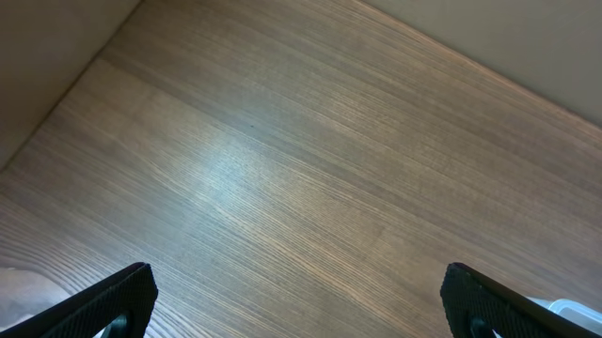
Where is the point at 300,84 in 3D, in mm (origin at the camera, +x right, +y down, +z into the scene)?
(-2, -124, 440)

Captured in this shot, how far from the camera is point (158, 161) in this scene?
1.352 ft

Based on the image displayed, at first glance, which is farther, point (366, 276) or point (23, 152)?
point (23, 152)

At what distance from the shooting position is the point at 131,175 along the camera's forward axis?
1.338ft

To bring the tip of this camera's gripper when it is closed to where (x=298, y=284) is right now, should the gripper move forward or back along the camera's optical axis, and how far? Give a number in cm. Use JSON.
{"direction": "forward", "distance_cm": 28.6}

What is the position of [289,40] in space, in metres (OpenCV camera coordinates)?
(-0.018, -0.193, 0.455)

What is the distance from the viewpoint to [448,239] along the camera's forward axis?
0.395 meters

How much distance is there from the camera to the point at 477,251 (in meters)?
0.392

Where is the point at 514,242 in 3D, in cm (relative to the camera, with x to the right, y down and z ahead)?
(27.7, 9.5, 39.5)

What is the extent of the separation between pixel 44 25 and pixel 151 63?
12.2 centimetres

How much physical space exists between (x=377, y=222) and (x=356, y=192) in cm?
4.8

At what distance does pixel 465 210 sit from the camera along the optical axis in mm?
403

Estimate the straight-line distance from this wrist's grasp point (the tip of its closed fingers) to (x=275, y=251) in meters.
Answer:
0.304

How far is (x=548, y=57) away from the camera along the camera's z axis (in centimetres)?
38.0

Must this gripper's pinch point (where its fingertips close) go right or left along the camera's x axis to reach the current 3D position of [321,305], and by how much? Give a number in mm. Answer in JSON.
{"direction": "right", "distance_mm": 25}

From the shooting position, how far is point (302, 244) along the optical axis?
39.2cm

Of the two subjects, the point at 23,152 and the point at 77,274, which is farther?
the point at 23,152

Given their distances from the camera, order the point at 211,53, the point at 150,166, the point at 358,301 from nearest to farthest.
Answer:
the point at 358,301 < the point at 150,166 < the point at 211,53

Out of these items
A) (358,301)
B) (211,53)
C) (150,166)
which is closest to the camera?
(358,301)

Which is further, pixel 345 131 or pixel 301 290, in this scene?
pixel 345 131

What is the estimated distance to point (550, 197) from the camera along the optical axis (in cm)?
40.8

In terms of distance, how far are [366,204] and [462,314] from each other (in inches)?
12.65

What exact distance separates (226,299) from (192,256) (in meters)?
0.069

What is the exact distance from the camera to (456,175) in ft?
1.357

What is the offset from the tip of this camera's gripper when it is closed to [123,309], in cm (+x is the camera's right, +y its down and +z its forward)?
(-4.6, 0.3, -1.6)

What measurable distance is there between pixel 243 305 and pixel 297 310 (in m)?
0.067

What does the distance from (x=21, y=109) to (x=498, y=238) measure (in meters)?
0.636
